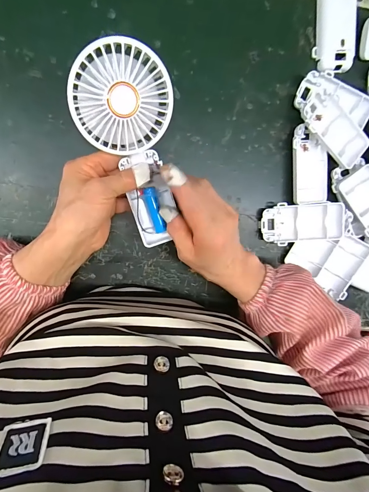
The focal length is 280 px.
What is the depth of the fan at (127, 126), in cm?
26.0
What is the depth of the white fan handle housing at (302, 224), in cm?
34.4
